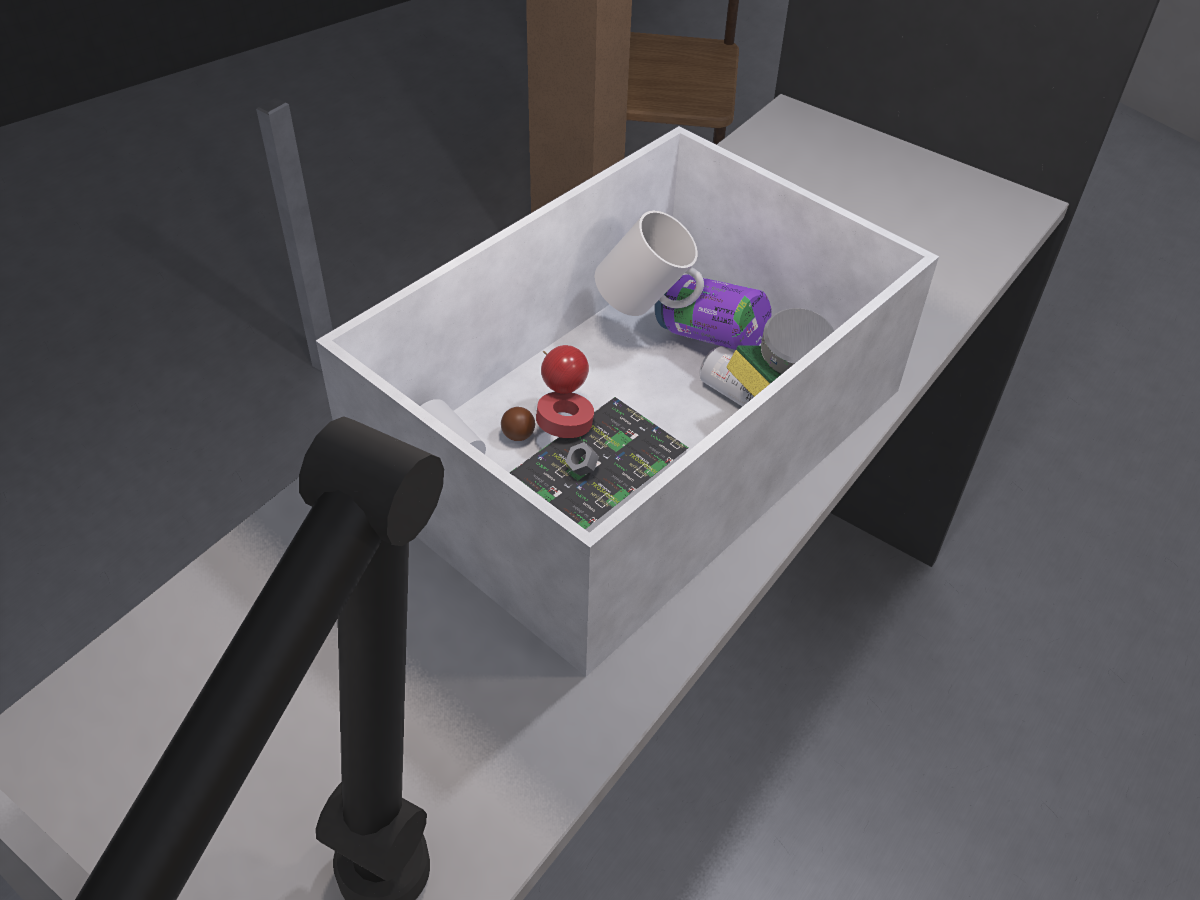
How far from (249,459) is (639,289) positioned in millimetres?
1523

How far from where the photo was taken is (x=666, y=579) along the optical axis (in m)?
1.215

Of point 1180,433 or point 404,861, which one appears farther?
point 1180,433

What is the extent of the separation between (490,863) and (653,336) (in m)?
0.756

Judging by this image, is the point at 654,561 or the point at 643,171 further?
the point at 643,171

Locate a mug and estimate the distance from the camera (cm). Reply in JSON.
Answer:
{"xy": [644, 271], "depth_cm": 139.8}

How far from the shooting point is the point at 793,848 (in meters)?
2.045

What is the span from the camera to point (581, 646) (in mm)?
1154

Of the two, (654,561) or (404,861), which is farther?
(654,561)

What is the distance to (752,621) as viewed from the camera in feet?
7.800

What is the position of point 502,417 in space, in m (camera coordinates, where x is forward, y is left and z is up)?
(1.394, 0.120, 0.040)

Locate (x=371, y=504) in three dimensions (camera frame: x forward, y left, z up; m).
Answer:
(0.711, 0.143, -0.034)

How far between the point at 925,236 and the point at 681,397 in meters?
0.533

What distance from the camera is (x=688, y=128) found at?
3.676m

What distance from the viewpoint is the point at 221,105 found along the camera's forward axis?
12.134 ft

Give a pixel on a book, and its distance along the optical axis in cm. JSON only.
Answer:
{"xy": [615, 470], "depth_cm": 134.7}

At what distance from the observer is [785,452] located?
1288 mm

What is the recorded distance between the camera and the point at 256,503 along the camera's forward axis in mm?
2560

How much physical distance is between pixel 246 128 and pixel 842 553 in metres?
2.355
